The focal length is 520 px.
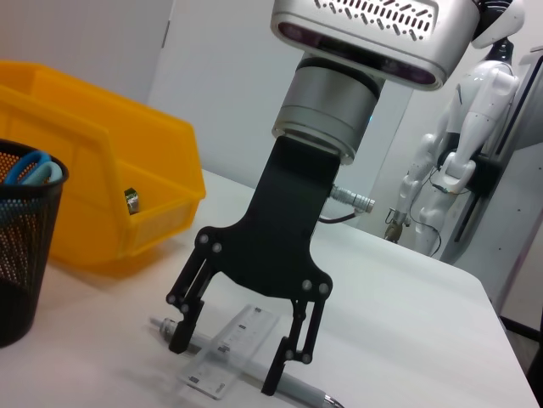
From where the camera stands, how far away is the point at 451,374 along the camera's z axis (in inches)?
18.17

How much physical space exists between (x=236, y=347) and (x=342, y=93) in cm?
20.7

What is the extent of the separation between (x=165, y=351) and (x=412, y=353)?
0.778 feet

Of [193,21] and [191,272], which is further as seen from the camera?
[193,21]

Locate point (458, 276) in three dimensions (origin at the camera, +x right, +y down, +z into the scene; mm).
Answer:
(276, 102, 748)

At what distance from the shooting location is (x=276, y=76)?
0.806 metres

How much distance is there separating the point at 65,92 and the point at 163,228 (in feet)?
0.620

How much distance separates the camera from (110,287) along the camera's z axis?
0.409m

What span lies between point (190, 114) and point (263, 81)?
13.4cm

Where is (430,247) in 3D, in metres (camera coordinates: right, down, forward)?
(0.623, 0.158, 1.966)

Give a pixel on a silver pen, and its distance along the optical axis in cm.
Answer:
(297, 387), 35.0 cm

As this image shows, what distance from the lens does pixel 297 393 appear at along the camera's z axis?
349mm

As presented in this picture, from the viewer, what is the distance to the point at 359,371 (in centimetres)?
41.4

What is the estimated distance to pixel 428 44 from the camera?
23.2 cm

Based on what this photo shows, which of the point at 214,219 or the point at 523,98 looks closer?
the point at 214,219

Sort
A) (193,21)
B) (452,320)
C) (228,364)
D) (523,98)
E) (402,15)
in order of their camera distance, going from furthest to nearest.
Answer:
1. (523,98)
2. (193,21)
3. (452,320)
4. (228,364)
5. (402,15)

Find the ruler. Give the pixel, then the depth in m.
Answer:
(230, 348), 0.380 m

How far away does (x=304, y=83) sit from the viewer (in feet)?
0.928

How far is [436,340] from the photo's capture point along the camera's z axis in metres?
0.517
